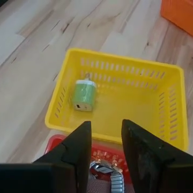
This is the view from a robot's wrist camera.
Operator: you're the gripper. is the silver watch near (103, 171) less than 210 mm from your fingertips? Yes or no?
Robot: Yes
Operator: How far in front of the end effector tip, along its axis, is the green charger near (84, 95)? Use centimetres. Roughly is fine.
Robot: 12 cm
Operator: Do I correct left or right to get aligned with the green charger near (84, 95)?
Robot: Left
